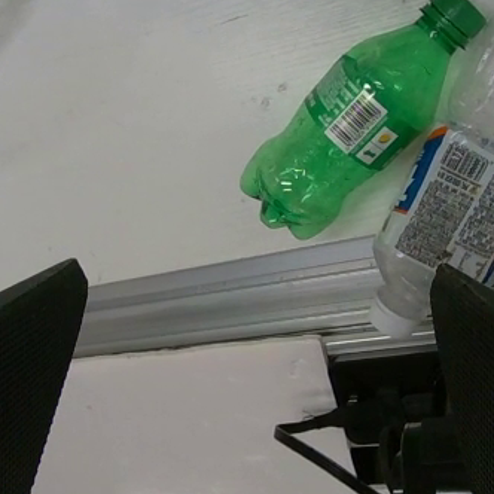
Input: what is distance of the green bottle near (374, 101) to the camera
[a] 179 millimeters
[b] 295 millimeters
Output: [b] 295 millimeters
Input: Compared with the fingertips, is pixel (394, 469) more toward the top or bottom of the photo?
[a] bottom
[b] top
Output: [a] bottom
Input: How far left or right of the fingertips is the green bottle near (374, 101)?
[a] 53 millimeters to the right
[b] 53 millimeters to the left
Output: [a] 53 millimeters to the right
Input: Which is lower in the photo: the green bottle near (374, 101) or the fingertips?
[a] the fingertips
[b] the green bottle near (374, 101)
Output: [a] the fingertips
